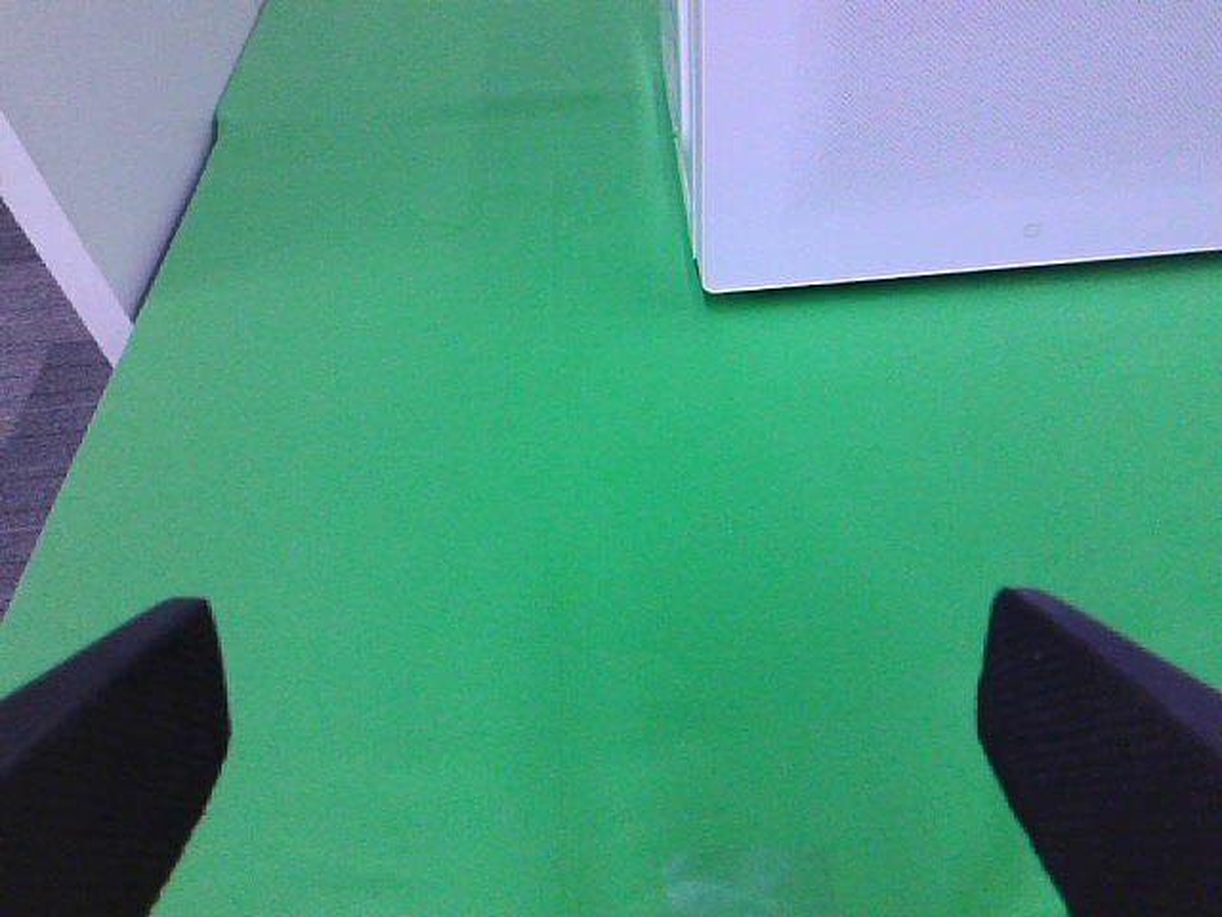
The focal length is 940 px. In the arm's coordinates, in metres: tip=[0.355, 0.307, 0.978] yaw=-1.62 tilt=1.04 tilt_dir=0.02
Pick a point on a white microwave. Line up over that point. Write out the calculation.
White microwave: at (936, 134)
Where the gripper would land: below the picture
Error right in the picture ≈ 0.151 m
Error up in the picture ≈ 0.358 m
Picture right, in the arm's axes = (cos(yaw), sin(yaw)) = (cos(-1.62), sin(-1.62)) = (-0.049, -0.999)
Picture up, in the arm's axes = (-sin(yaw), cos(yaw)) = (0.999, -0.049)
Move = error right × picture right + error up × picture up = 0.151 × (-0.049, -0.999) + 0.358 × (0.999, -0.049) = (0.350, -0.168) m
New position = tip + move = (0.355, 0.307) + (0.350, -0.168) = (0.705, 0.139) m
Length of the move = √(0.350² + (-0.168)²) = 0.388 m
Lined up before moving (within 0.02 m)? 0.388 ≥ 0.02, so no
